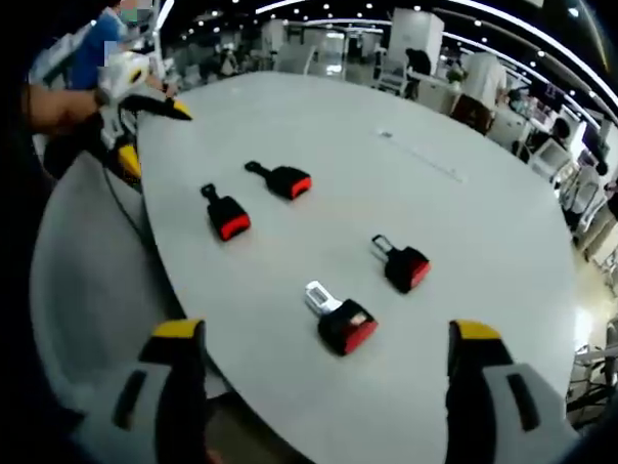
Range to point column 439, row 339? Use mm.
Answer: 203
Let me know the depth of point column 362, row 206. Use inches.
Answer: 14
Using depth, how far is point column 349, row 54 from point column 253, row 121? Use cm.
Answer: 481
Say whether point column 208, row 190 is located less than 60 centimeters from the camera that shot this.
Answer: yes
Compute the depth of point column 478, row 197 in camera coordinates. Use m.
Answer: 0.39
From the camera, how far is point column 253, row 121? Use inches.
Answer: 24
